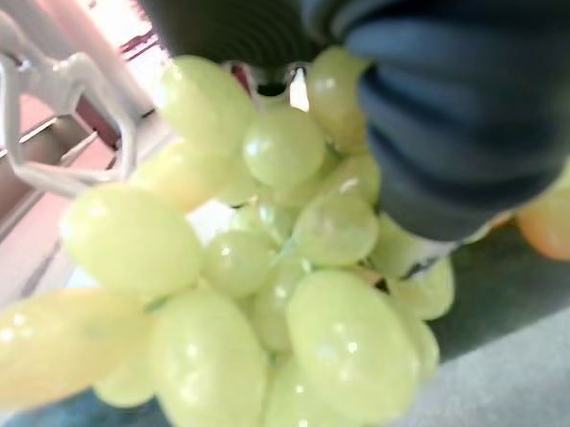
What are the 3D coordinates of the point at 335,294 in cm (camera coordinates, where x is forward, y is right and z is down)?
(7.6, 1.3, 2.1)

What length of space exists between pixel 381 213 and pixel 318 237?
0.019 metres

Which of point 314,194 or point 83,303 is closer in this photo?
point 83,303

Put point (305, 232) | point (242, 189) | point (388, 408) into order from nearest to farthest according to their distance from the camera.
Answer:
point (388, 408), point (305, 232), point (242, 189)

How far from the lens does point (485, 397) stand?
8.5 cm

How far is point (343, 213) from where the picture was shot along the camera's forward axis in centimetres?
8.1

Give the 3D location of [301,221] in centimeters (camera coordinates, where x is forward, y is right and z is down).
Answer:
(8.6, 0.5, 0.3)

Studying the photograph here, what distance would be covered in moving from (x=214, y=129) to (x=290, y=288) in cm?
5.3

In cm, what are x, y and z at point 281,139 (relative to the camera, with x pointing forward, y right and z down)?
(8.6, -0.1, -2.1)

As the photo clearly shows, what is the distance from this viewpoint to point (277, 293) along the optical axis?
0.309 feet

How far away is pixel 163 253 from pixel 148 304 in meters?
0.016

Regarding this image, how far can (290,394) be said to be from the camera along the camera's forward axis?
0.080 m

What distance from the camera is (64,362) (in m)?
0.068

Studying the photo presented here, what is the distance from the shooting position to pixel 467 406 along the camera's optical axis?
0.282ft

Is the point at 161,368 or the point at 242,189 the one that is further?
the point at 242,189

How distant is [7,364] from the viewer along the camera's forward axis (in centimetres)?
6.2

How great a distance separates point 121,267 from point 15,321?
0.93 inches

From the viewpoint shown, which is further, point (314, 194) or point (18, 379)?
point (314, 194)

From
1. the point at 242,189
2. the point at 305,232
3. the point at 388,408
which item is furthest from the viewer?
the point at 242,189

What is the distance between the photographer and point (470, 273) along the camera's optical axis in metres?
0.114

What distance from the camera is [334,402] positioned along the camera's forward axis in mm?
68

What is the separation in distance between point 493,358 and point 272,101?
0.109 metres

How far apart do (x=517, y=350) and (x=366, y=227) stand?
0.065 m
